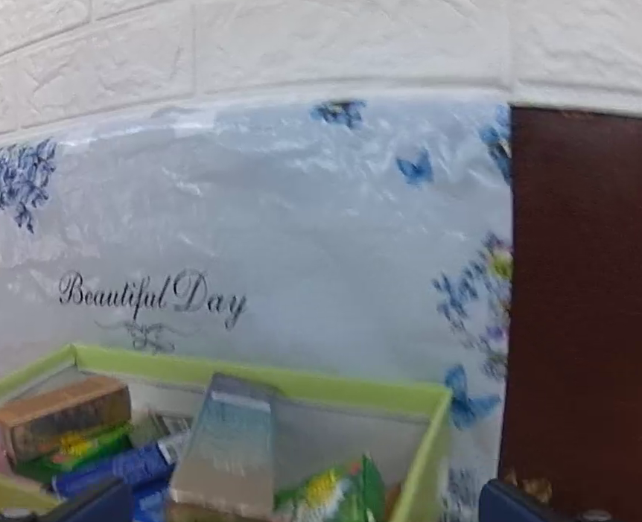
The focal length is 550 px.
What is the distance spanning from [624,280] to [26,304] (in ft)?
1.43

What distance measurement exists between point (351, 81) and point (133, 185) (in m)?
0.16

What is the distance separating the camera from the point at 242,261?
33.3 cm

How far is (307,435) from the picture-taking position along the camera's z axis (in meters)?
0.32

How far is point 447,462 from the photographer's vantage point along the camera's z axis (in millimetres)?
301

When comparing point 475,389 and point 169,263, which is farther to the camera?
point 169,263

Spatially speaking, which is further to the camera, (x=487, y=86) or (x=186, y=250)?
(x=186, y=250)

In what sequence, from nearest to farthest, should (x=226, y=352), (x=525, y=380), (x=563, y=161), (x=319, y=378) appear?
(x=563, y=161)
(x=525, y=380)
(x=319, y=378)
(x=226, y=352)

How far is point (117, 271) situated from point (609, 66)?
34.0 centimetres

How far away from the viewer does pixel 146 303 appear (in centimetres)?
36.7

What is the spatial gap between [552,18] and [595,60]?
0.107ft

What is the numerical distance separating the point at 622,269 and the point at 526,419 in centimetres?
9.8

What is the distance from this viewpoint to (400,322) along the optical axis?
30.1 centimetres

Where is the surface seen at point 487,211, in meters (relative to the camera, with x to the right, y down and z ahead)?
(0.085, -0.027, 0.277)

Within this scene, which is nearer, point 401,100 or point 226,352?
point 401,100

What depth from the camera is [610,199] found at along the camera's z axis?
252 mm

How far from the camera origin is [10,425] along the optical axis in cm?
25.3

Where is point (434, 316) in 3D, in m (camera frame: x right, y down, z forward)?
(0.061, 0.029, 0.293)

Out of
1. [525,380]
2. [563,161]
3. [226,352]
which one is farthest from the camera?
[226,352]

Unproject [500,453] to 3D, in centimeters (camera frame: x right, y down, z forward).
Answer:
(10.4, 10.7, 29.0)

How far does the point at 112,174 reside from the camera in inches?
14.29

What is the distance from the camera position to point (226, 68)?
345 mm

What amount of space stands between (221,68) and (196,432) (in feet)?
0.76
